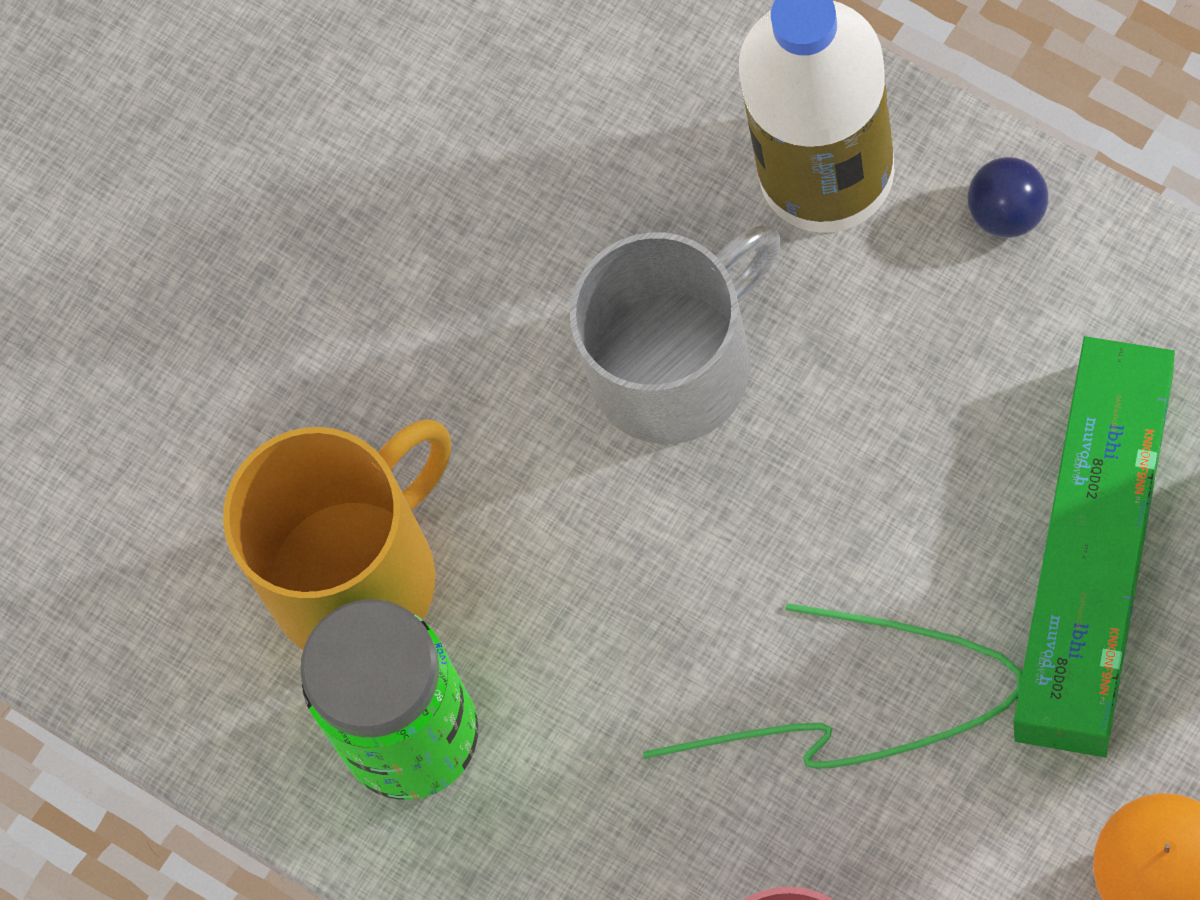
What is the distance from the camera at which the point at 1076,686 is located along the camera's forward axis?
1922 mm

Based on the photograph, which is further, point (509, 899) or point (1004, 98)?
point (1004, 98)

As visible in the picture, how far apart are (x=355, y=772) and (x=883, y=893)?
0.26m

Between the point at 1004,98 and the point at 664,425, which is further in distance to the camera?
the point at 1004,98

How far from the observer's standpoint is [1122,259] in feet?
6.65

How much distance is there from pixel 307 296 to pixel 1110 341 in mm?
404

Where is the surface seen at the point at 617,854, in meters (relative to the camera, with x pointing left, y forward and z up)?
(-0.008, 1.961, -0.193)

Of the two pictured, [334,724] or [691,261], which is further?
[691,261]

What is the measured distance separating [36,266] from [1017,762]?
0.56 m

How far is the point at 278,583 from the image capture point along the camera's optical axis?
2018 mm

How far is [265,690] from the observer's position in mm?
2006

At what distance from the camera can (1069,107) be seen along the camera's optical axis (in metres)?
2.95

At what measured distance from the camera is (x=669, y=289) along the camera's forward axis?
2.04 metres

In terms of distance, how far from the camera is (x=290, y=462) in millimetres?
1955

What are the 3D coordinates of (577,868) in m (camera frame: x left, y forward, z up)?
(0.011, 1.961, -0.200)

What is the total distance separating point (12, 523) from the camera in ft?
6.72

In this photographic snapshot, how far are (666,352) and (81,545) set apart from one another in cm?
30.6
